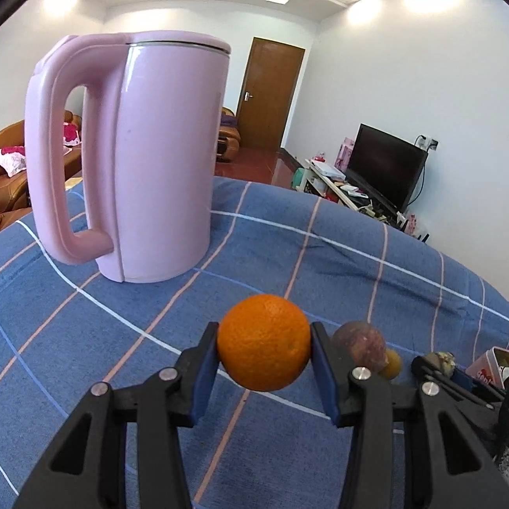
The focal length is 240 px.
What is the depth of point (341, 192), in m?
1.615
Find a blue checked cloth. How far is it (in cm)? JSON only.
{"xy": [370, 273], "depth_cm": 24.6}
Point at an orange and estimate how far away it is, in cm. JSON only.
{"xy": [263, 336], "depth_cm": 9.3}
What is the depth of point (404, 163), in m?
1.243
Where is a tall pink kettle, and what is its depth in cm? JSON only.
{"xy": [154, 87], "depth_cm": 11.0}
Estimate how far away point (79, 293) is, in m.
0.172
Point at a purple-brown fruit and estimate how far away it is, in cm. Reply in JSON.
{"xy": [361, 340], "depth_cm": 15.4}
